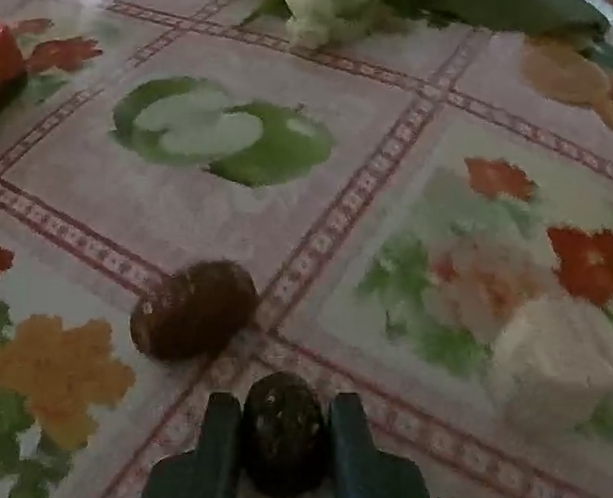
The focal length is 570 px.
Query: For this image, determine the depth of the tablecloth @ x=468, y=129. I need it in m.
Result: It's roughly 0.193 m from the lens.
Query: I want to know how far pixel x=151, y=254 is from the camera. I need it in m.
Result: 0.158 m or so.
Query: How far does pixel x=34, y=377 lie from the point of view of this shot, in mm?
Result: About 133 mm from the camera.
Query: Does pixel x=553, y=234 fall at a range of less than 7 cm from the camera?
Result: no
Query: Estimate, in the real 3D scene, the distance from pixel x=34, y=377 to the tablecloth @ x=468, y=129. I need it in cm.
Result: They're about 16.0 cm apart.
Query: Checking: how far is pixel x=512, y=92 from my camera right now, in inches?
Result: About 8.2 in.
